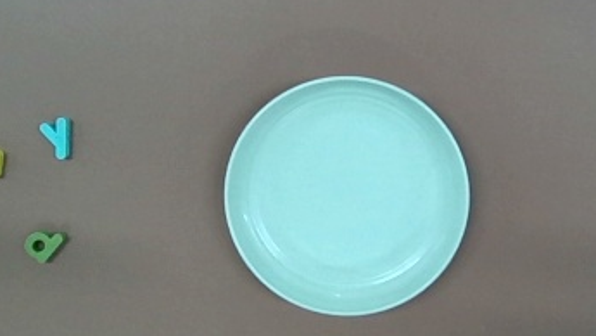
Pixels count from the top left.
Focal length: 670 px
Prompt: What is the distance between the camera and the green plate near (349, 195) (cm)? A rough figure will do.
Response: Approximately 56 cm.

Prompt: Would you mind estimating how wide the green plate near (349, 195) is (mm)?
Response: I'd say 201 mm.

